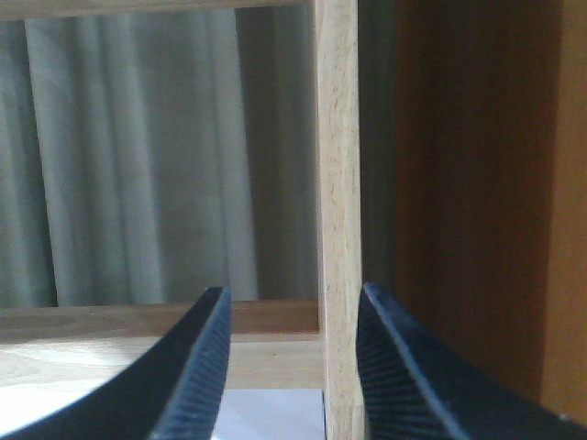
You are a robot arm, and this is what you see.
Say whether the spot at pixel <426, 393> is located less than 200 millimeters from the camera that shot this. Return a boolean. true
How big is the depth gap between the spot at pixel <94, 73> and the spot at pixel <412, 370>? 510 millimeters
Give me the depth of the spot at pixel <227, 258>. 627 millimeters
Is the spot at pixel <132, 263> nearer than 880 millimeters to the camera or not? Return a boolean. true
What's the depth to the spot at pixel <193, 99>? 595 millimeters
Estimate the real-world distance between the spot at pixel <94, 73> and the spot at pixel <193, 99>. 127 millimeters
